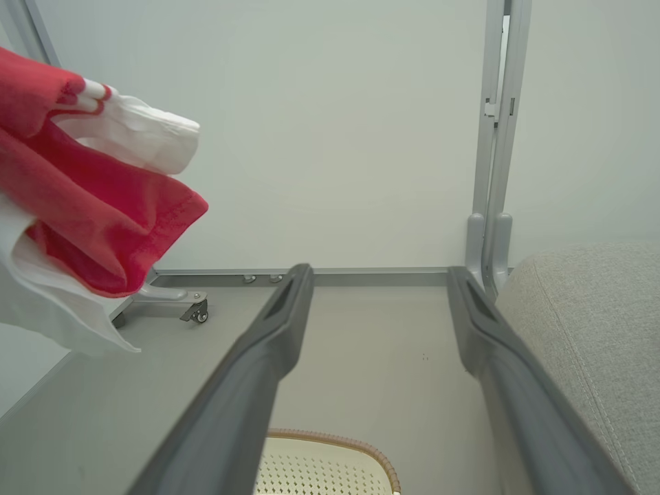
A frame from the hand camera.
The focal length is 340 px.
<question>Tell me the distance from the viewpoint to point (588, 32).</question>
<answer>570 millimetres.</answer>
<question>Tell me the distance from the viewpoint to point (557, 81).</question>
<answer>622 millimetres.</answer>
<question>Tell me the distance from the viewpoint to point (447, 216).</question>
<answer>818 millimetres.</answer>
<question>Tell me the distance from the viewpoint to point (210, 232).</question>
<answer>978 millimetres.</answer>
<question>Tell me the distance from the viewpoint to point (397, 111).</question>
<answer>722 millimetres.</answer>
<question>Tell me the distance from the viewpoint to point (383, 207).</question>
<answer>839 millimetres.</answer>
